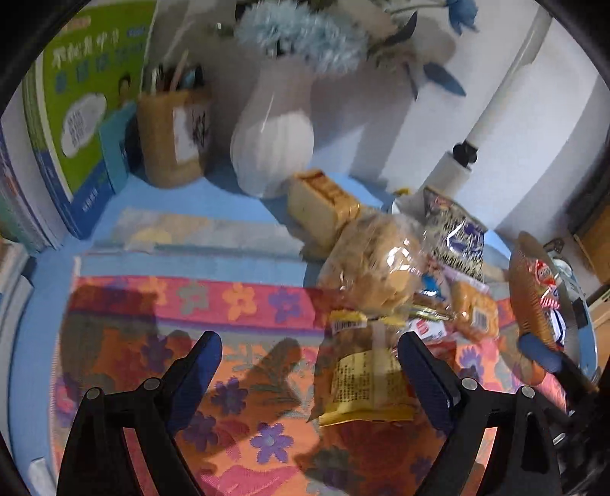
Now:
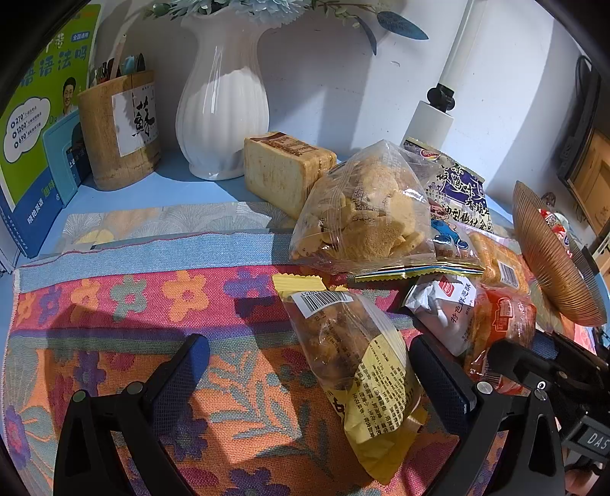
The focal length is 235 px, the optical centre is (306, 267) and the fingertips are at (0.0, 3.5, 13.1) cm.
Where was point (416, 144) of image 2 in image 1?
[433, 192]
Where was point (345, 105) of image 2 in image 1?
[381, 142]
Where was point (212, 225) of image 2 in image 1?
[257, 244]
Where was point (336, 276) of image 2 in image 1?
[346, 308]
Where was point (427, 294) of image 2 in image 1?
[406, 328]
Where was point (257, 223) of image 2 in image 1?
[294, 248]
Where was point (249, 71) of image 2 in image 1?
[302, 112]
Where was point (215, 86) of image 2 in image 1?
[271, 122]
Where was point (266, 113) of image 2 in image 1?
[311, 148]
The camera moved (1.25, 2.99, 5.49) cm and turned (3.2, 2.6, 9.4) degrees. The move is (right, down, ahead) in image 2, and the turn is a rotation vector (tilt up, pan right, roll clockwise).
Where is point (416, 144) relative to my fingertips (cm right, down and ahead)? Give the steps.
Match in image 1: (433, 192)
Lens distortion: too large to triangulate
Depth ≈ 20.9 cm
Right of the camera ≈ 12.0 cm
Down from the camera ≈ -13.4 cm
From the fingertips = (right, down, depth) − fingertips = (12.0, -13.4, 20.9) − (0.0, 3.5, 13.1) = (12.0, -16.9, 7.8) cm
Would the fingertips close on that exact spot? no
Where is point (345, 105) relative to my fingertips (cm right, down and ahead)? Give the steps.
Match in image 1: (381, 142)
Lens distortion: too large to triangulate
Depth ≈ 23.8 cm
Right of the camera ≈ 4.9 cm
Down from the camera ≈ -20.2 cm
From the fingertips = (right, down, depth) − fingertips = (4.9, -20.2, 23.8) − (0.0, 3.5, 13.1) = (4.9, -23.7, 10.7) cm
Would the fingertips close on that exact spot? no
